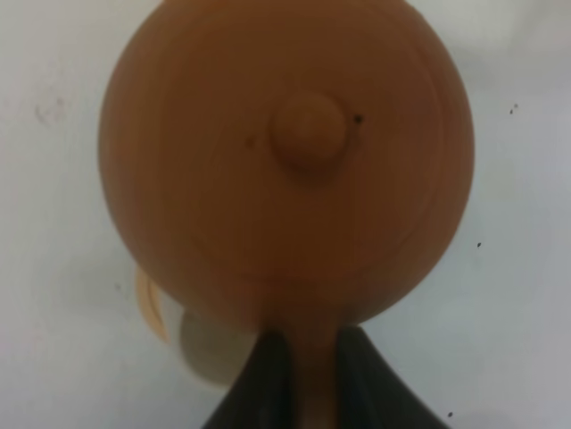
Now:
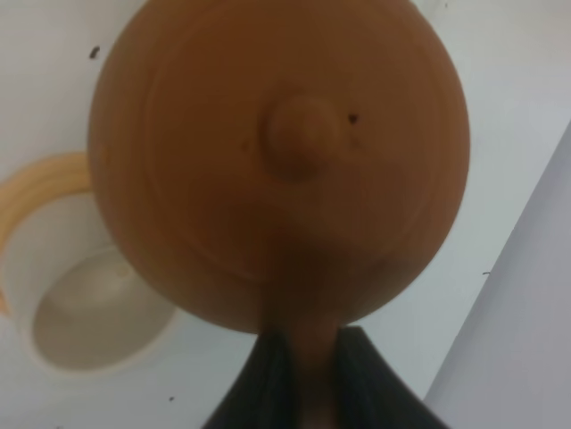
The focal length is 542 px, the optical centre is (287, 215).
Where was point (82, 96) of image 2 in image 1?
hidden
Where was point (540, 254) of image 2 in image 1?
out of view
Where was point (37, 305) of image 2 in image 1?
[179, 320]
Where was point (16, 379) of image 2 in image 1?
[187, 412]
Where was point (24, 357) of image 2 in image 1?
[192, 390]
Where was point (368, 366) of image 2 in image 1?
on the gripper
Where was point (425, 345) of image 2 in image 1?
out of view
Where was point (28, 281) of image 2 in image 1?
[173, 302]
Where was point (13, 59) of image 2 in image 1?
hidden
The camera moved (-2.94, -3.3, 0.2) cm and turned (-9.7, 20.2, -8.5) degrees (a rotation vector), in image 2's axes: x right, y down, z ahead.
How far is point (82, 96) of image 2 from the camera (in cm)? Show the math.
In image 1: hidden, so can't triangulate
Depth by eye ~ 19.5 cm
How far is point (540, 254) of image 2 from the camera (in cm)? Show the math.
In image 1: out of view, so can't triangulate
Depth by eye ~ 44.5 cm
